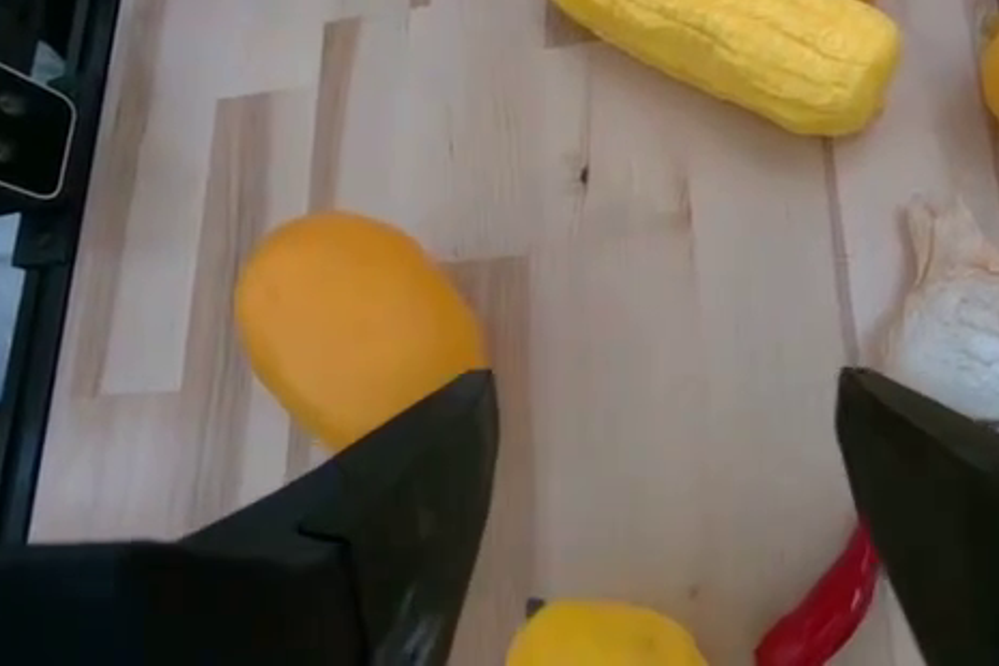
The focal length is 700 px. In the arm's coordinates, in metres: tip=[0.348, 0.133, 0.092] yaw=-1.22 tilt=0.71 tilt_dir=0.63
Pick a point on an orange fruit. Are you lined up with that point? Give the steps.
Orange fruit: pixel (349, 319)
Where the gripper would land, going straight down: (721, 450)
Error right in the picture: about -0.085 m
Error up in the picture: about 0.029 m
Picture right, in the arm's axes = (cos(yaw), sin(yaw)) = (cos(-1.22), sin(-1.22)) = (0.344, -0.939)
Picture up, in the arm's axes = (-sin(yaw), cos(yaw)) = (0.939, 0.344)
Move = error right * picture right + error up * picture up = -0.085 * (0.344, -0.939) + 0.029 * (0.939, 0.344) = (-0.002, 0.090) m
New position = tip + move = (0.348, 0.133) + (-0.002, 0.090) = (0.346, 0.223) m
Length of the move = sqrt((-0.002)^2 + 0.090^2) = 0.090 m
Lined up (within 0.02 m)? 0.090 >= 0.02, so no
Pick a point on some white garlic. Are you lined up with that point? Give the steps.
White garlic: pixel (982, 331)
Where the gripper would land, going straight down: (721, 450)
Error right in the picture: about 0.062 m
Error up in the picture: about 0.021 m
Picture right, in the arm's axes = (cos(yaw), sin(yaw)) = (cos(-1.22), sin(-1.22)) = (0.344, -0.939)
Picture up, in the arm's axes = (-sin(yaw), cos(yaw)) = (0.939, 0.344)
Move = error right * picture right + error up * picture up = 0.062 * (0.344, -0.939) + 0.021 * (0.939, 0.344) = (0.041, -0.051) m
New position = tip + move = (0.348, 0.133) + (0.041, -0.051) = (0.389, 0.082) m
Length of the move = sqrt(0.041^2 + (-0.051)^2) = 0.065 m
Lined up (within 0.02 m)? 0.065 >= 0.02, so no
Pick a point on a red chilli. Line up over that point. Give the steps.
Red chilli: pixel (828, 602)
Where the gripper would land, going straight down: (721, 450)
Error right in the picture: about 0.025 m
Error up in the picture: about -0.038 m
Picture right, in the arm's axes = (cos(yaw), sin(yaw)) = (cos(-1.22), sin(-1.22)) = (0.344, -0.939)
Picture up, in the arm's axes = (-sin(yaw), cos(yaw)) = (0.939, 0.344)
Move = error right * picture right + error up * picture up = 0.025 * (0.344, -0.939) + (-0.038) * (0.939, 0.344) = (-0.027, -0.037) m
New position = tip + move = (0.348, 0.133) + (-0.027, -0.037) = (0.321, 0.096) m
Length of the move = sqrt((-0.027)^2 + (-0.037)^2) = 0.046 m
Already lined up (within 0.02 m)? 0.046 >= 0.02, so no
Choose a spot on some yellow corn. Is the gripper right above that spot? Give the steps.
Yellow corn: pixel (725, 26)
Where the gripper would land, going straight down: (721, 450)
Error right in the picture: about 0.010 m
Error up in the picture: about 0.109 m
Picture right, in the arm's axes = (cos(yaw), sin(yaw)) = (cos(-1.22), sin(-1.22)) = (0.344, -0.939)
Picture up, in the arm's axes = (-sin(yaw), cos(yaw)) = (0.939, 0.344)
Move = error right * picture right + error up * picture up = 0.010 * (0.344, -0.939) + 0.109 * (0.939, 0.344) = (0.106, 0.028) m
New position = tip + move = (0.348, 0.133) + (0.106, 0.028) = (0.454, 0.161) m
Length of the move = sqrt(0.106^2 + 0.028^2) = 0.110 m
Lined up (within 0.02 m)? 0.110 >= 0.02, so no
